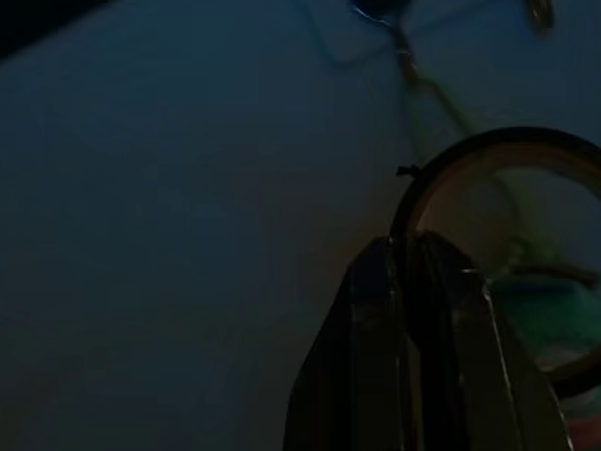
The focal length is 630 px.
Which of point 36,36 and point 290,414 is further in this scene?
point 36,36

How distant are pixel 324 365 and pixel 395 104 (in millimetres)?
137

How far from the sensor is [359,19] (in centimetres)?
19.8

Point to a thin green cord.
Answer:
(439, 94)

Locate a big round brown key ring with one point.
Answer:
[534, 257]

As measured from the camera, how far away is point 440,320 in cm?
8.4

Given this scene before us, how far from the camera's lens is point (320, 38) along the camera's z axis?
0.20m

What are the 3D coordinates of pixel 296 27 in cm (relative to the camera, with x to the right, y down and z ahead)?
(-0.1, -6.4, 20.2)

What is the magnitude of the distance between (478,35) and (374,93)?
38mm

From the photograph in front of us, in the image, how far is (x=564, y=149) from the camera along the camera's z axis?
0.10 metres

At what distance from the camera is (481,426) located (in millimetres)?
69

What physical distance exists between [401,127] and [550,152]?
10.1 cm

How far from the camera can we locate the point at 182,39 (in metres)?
0.21

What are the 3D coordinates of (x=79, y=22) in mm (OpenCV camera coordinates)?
(-74, -68, 217)

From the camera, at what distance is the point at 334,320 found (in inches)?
3.52

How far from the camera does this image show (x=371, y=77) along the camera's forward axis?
0.664 feet

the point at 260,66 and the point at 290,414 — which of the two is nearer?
the point at 290,414

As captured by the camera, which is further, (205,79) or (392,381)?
(205,79)
